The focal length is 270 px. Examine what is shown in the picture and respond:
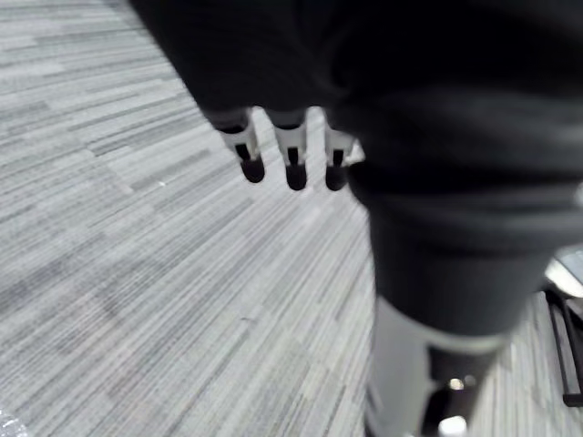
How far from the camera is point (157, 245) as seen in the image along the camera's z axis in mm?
548

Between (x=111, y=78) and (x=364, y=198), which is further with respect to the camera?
(x=111, y=78)

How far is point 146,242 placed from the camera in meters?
0.541

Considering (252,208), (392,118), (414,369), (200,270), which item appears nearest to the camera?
(392,118)

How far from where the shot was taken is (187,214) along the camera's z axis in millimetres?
617

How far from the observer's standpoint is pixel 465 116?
0.052 m

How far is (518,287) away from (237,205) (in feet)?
2.182

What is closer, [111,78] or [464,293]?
[464,293]

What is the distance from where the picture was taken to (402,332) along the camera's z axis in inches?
3.05

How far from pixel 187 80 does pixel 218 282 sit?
518 mm

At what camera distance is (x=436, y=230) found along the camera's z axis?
61mm

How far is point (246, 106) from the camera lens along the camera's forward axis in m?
0.083

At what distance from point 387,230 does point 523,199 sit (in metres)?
0.028

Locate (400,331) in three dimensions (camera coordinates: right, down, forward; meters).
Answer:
(0.029, 0.030, 0.078)

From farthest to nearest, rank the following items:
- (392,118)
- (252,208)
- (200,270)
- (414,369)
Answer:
(252,208), (200,270), (414,369), (392,118)

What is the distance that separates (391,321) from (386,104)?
2.29 inches

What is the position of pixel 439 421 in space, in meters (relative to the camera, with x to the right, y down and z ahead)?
(0.042, 0.058, 0.082)

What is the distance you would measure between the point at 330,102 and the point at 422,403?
0.088m

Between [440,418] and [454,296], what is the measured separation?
0.043 meters

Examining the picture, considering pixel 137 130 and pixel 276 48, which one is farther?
pixel 137 130

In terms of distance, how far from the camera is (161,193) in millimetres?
619

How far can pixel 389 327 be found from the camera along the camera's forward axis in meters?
0.081

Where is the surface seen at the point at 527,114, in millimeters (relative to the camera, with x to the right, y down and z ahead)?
(41, -20, 50)
